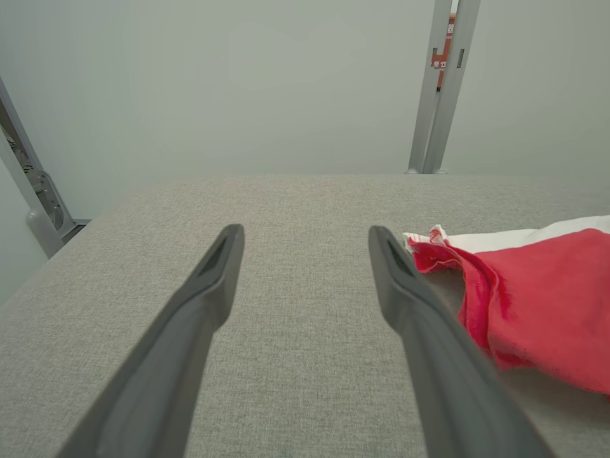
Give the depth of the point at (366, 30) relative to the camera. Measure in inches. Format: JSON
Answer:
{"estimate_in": 23.2}
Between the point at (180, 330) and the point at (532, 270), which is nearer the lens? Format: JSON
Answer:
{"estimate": "point at (180, 330)"}
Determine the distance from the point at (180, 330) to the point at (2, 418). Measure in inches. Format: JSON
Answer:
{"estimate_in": 9.0}
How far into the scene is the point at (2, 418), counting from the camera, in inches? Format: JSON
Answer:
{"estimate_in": 7.3}
